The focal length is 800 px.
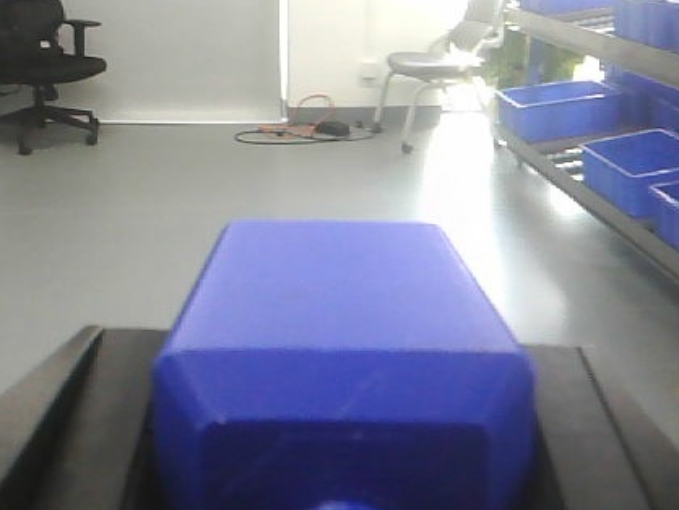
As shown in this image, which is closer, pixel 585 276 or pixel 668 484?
pixel 668 484

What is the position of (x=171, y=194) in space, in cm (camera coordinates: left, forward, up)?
(69.4, 327.1, 25.2)

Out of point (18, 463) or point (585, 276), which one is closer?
point (18, 463)

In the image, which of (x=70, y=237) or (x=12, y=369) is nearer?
(x=12, y=369)

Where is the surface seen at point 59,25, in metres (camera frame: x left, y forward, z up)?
(1.329, 3.729, 1.091)

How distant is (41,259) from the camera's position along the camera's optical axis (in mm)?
2659

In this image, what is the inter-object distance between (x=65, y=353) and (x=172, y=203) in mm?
3128

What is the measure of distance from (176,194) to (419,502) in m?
3.276

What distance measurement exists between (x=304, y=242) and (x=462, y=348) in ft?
0.120

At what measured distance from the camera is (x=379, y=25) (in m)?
4.168

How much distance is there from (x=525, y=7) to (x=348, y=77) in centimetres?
118.4

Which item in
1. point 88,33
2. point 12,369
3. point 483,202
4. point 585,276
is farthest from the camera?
point 88,33

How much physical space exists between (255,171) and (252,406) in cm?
352.6

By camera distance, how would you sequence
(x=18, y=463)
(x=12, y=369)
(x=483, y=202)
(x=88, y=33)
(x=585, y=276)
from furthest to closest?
(x=88, y=33) → (x=483, y=202) → (x=585, y=276) → (x=12, y=369) → (x=18, y=463)

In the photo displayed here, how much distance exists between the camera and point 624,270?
106.45 inches

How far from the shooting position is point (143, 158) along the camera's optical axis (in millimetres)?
3679

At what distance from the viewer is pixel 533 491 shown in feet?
0.281

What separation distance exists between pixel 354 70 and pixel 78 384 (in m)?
4.261

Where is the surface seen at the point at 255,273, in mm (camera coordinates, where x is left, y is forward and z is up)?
(11, 104, -2)

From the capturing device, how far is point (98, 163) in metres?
3.614

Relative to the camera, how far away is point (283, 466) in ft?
0.256

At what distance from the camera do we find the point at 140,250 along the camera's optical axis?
9.028 feet

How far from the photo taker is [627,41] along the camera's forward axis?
2.520m
